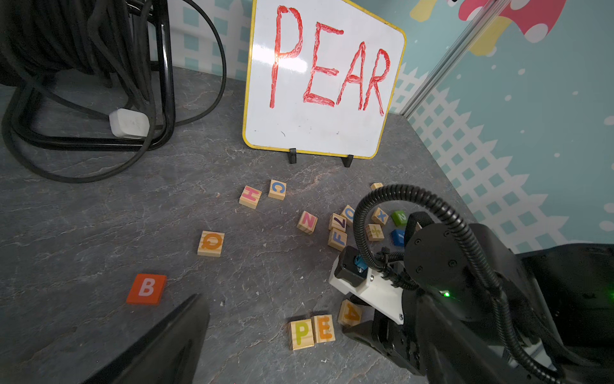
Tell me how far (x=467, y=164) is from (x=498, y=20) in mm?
402

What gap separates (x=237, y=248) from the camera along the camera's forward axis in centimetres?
32.7

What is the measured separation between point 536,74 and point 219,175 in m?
0.826

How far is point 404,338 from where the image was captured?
247 millimetres

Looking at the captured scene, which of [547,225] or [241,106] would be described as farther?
[547,225]

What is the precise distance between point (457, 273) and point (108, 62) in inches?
16.42

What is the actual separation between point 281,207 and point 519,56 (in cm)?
76.6

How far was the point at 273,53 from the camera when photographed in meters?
0.377

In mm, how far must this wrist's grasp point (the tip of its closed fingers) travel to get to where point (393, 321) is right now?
205

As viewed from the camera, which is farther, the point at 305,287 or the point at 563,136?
the point at 563,136

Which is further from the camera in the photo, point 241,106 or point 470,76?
point 470,76

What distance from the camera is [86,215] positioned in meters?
0.275

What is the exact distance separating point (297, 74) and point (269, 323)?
1.283 feet

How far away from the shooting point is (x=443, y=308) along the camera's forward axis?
0.085 m

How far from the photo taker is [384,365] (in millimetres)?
318

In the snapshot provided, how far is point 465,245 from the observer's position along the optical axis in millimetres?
136

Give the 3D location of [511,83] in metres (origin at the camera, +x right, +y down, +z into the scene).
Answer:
(0.579, -0.274, 0.613)

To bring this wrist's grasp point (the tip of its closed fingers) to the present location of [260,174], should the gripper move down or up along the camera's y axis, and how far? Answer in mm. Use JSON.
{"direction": "up", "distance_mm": 71}

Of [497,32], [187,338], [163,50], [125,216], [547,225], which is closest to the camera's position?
[187,338]

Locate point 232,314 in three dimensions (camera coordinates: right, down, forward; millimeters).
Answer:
(-100, 156, 279)

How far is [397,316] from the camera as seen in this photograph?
246 mm

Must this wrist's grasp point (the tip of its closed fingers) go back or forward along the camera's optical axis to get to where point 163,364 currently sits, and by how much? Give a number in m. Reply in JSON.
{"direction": "back", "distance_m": 0.024}

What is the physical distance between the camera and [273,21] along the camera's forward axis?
14.17 inches

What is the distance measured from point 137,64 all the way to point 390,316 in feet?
1.371

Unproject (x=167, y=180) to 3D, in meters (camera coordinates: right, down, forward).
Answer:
(-0.225, -0.009, 0.341)

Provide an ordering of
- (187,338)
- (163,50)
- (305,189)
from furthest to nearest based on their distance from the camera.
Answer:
(305,189), (163,50), (187,338)

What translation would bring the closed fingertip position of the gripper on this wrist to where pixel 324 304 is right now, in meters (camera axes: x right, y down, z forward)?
(0.024, 0.122, 0.237)
